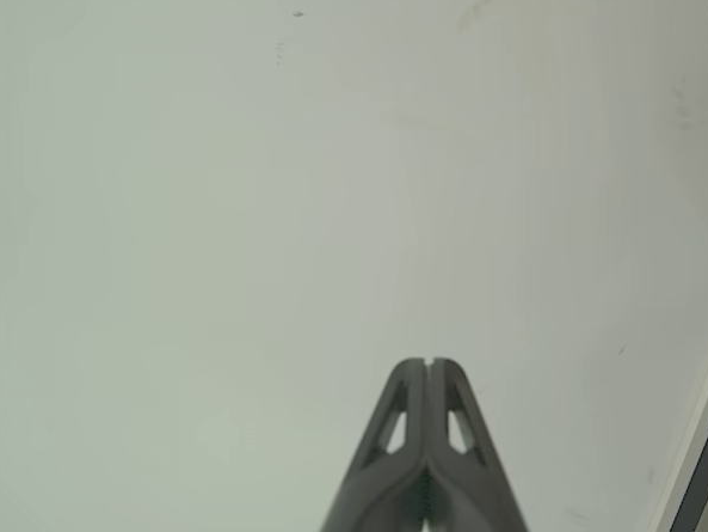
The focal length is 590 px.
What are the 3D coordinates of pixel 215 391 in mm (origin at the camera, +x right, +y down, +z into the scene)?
(-173, 158, 744)

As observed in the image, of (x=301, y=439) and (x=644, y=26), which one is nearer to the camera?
(x=644, y=26)

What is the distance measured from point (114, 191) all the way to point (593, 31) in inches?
20.06

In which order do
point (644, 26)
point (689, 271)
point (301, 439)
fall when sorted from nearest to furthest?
point (644, 26), point (689, 271), point (301, 439)

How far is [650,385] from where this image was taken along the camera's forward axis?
2.294ft

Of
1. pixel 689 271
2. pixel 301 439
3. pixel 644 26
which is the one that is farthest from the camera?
pixel 301 439

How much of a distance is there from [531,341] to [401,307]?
0.166 m

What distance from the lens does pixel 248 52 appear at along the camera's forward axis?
595mm

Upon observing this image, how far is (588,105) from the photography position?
1.919 feet

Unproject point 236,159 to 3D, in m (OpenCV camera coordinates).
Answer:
(-0.118, -0.107, 0.635)

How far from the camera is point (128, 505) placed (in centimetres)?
82.6

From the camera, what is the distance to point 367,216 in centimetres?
64.6

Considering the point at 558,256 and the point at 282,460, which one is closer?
the point at 558,256

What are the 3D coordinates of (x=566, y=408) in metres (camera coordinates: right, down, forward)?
(0.276, 0.184, 0.720)

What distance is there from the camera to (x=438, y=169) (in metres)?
0.621

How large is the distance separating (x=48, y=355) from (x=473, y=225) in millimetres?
528

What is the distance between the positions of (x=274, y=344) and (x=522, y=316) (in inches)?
11.83

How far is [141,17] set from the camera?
591mm

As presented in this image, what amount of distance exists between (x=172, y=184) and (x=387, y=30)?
0.269 metres

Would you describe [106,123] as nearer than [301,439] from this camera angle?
Yes

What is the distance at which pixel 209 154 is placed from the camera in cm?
63.6

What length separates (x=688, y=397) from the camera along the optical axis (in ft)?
2.303

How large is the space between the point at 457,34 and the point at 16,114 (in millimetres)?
439
